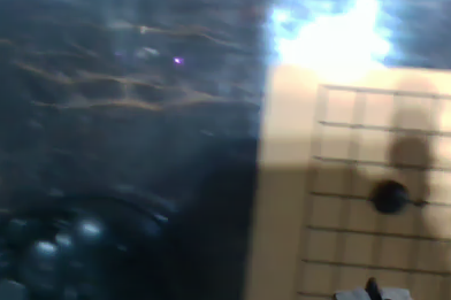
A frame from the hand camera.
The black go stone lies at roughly 0.328m from the camera.
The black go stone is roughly 0.024m across.
